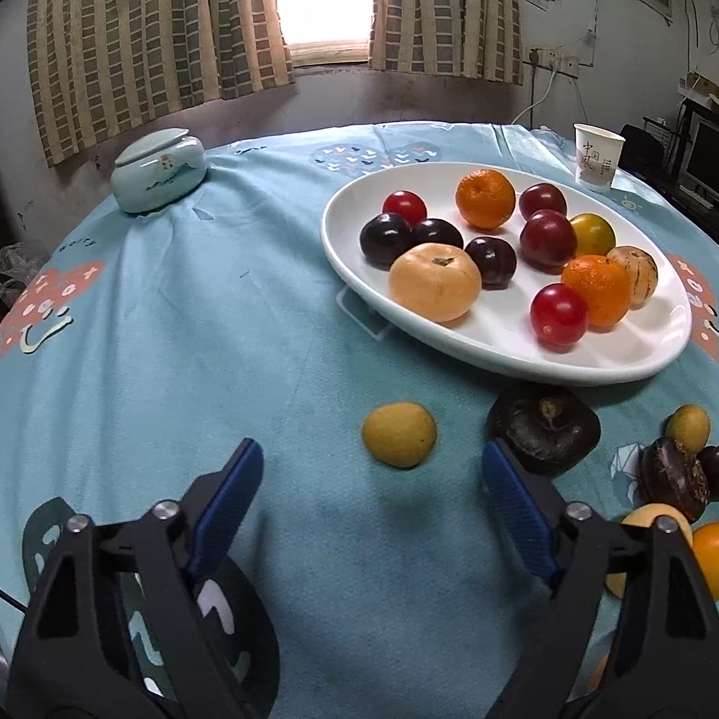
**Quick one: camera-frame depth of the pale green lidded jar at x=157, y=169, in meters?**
~0.301 meters

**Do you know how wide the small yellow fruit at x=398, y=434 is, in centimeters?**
~2.8 centimeters

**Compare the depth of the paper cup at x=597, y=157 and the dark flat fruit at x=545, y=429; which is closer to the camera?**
the dark flat fruit

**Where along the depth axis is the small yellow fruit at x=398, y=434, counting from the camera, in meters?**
~0.120 meters

